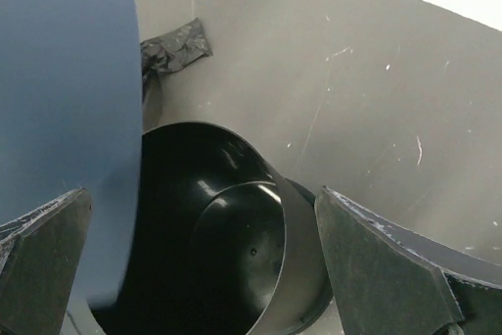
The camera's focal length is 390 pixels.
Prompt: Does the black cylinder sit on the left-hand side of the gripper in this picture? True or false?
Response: false

